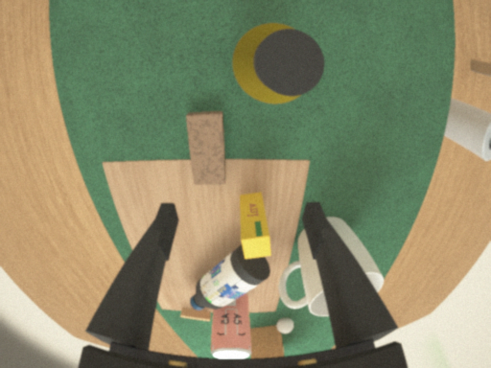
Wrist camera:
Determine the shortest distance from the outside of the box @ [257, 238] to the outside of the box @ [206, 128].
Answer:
About 2.7 cm
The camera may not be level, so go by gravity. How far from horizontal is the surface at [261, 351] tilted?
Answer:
About 90 degrees
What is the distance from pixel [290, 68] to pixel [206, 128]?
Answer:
About 13.9 cm
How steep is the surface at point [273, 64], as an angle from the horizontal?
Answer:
About 0 degrees
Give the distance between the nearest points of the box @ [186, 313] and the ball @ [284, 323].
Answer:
About 15.8 cm
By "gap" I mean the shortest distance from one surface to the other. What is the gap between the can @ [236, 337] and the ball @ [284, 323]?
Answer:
About 12.3 cm
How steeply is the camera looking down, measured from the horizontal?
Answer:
About 59 degrees
